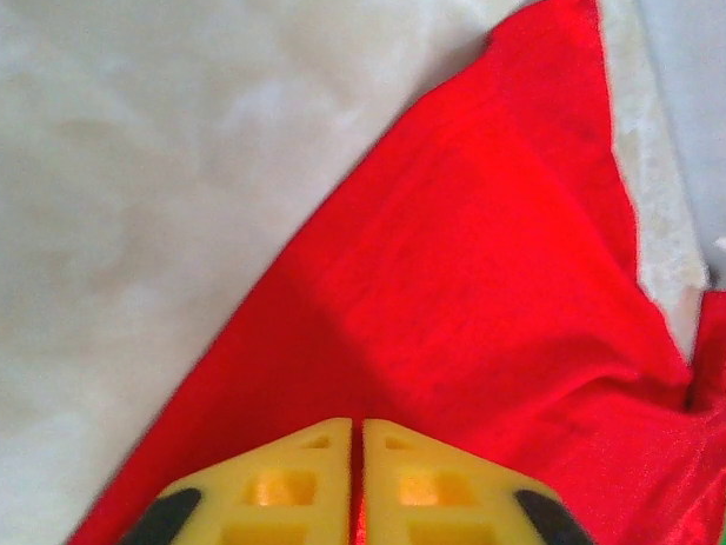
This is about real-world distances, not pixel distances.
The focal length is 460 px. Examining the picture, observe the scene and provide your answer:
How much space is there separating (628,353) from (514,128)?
186 mm

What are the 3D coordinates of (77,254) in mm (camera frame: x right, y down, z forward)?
(-61, -4, 96)

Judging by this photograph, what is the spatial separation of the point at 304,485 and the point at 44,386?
0.063m

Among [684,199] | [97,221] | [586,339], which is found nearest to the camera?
[97,221]

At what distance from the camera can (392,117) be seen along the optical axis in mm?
151

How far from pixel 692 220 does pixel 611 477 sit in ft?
0.768

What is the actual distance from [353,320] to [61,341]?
0.080 metres

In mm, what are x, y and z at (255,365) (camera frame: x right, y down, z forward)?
(-30, 26, 127)

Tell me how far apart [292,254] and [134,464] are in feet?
0.215

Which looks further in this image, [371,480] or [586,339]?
[586,339]

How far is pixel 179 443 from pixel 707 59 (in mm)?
385

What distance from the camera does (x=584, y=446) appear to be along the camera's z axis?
0.263m

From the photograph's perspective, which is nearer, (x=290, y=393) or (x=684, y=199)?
(x=290, y=393)

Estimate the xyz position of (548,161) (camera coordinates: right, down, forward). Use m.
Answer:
(0.085, -0.050, 0.212)

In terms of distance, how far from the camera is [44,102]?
0.293 feet

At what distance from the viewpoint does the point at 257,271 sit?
0.409 feet

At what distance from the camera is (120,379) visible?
0.344ft

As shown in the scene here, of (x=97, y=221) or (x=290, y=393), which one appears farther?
(x=290, y=393)

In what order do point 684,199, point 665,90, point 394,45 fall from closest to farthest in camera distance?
point 394,45 → point 665,90 → point 684,199

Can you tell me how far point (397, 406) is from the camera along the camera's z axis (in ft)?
0.547

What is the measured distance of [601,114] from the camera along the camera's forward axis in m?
0.239

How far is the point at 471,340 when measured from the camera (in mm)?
192

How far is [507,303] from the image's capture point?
0.206 metres
